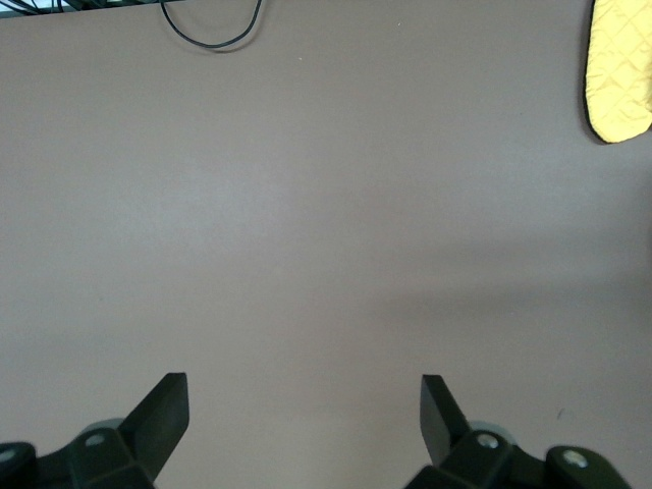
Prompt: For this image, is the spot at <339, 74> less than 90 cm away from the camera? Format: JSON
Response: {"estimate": true}

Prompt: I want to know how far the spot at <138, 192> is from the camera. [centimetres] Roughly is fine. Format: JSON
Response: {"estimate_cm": 62}

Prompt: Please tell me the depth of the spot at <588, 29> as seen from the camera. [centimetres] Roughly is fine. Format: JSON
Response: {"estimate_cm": 58}

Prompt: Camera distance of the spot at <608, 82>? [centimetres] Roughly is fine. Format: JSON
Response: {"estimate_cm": 57}

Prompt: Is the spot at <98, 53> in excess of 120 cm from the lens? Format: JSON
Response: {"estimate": false}

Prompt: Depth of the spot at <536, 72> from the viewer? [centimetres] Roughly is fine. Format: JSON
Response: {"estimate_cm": 59}

